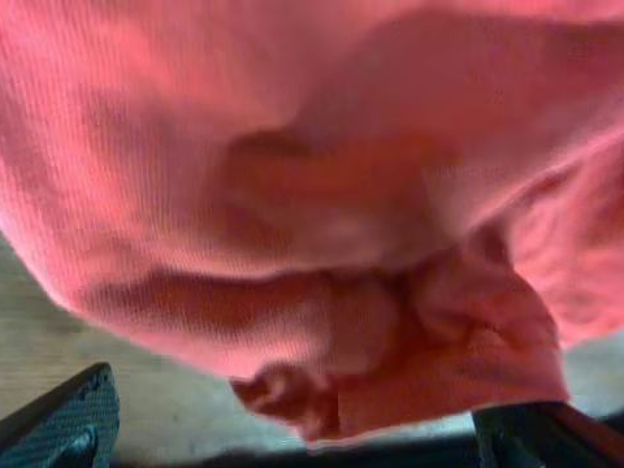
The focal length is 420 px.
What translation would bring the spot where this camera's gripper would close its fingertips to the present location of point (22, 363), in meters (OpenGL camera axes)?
(-0.064, 0.003, -0.001)

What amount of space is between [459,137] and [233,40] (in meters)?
0.042

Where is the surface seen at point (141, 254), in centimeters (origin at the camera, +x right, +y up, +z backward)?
(-3.1, -0.4, -7.5)

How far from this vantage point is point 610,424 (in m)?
0.285

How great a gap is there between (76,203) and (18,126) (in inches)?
0.54

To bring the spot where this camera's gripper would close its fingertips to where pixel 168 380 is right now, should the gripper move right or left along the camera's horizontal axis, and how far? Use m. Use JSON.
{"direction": "left", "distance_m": 0.036}

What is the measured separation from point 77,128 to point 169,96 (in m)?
0.015

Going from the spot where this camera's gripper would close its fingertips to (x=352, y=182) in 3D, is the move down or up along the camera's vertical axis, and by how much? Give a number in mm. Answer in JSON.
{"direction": "up", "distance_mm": 43}

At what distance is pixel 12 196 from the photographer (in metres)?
0.064

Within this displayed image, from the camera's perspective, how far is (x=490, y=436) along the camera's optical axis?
89mm

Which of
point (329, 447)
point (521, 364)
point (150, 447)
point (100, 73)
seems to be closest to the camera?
point (100, 73)

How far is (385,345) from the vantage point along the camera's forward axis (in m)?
0.094

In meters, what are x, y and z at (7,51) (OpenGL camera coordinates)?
(-0.042, 0.025, -0.056)

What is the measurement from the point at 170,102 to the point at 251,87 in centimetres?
1.3

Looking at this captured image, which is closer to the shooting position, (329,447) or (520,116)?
(520,116)

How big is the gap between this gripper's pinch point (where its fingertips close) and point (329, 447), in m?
0.097

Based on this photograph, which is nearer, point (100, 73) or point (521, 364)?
point (100, 73)

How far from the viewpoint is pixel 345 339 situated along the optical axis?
0.091 m

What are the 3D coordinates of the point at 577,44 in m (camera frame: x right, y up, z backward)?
(0.049, 0.035, -0.079)

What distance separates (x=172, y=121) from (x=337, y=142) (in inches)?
1.14

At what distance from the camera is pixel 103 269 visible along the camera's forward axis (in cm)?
7.4

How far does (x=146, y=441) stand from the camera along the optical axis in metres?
0.131

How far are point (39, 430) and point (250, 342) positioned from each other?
3.9 centimetres

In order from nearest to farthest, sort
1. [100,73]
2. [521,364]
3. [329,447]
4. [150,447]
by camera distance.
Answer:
1. [100,73]
2. [521,364]
3. [150,447]
4. [329,447]

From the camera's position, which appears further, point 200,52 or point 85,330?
point 85,330

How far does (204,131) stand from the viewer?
0.070 metres

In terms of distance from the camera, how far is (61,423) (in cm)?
7.3
